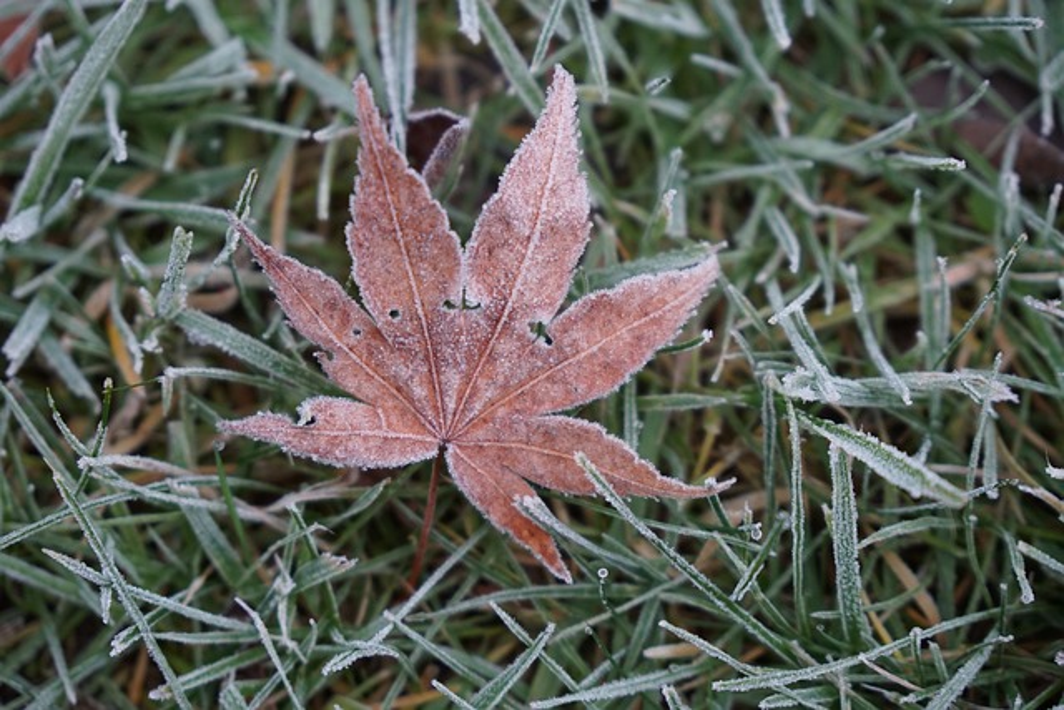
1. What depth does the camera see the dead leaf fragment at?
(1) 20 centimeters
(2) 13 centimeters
1
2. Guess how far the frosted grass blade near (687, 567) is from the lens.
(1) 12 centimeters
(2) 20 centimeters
2
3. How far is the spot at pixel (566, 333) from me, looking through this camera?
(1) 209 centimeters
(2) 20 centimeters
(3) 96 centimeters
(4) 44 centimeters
2
